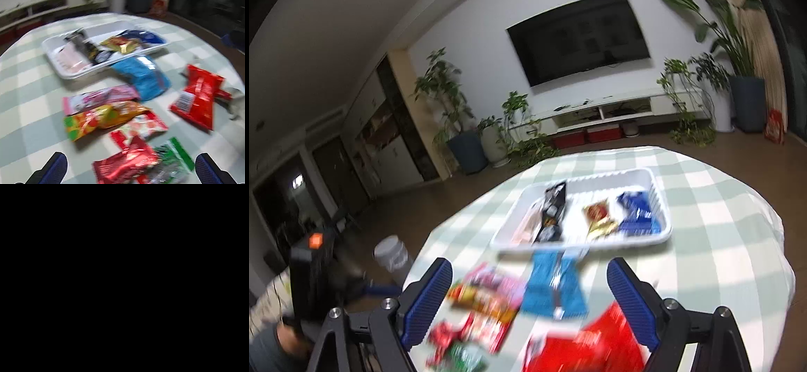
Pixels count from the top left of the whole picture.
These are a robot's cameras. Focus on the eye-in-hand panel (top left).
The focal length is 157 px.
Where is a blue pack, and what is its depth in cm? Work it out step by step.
Pixel: (146, 75)
Edges: (126, 58), (160, 95)
Size in the image = √((160 − 126)² + (95 − 58)²) = 50 px
Real size ≈ 9.2 cm
Depth = focal length × real size ÷ size in the image = 157 × 9.2 ÷ 50 = 28.9 cm
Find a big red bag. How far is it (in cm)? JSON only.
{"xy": [199, 95], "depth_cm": 23.6}
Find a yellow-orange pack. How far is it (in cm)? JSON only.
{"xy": [100, 119], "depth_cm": 20.5}
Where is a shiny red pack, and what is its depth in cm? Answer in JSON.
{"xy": [125, 167], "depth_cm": 17.3}
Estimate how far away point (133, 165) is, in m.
0.174
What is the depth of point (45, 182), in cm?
7.6
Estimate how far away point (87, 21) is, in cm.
49.7
